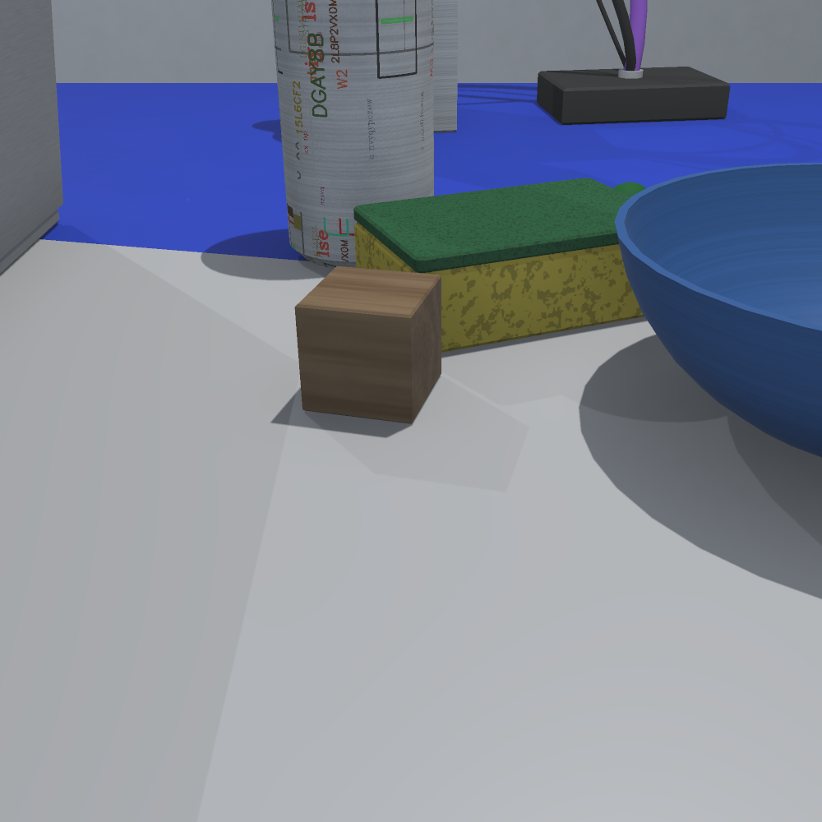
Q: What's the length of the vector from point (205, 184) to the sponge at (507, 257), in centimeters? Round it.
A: 30
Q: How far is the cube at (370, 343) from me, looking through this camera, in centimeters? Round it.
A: 30
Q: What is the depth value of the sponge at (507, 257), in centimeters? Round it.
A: 35
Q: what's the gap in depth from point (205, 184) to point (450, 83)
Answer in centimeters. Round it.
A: 10
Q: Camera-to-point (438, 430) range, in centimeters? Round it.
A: 31
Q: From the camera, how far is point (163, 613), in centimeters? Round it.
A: 23
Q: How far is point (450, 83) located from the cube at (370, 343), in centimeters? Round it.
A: 45
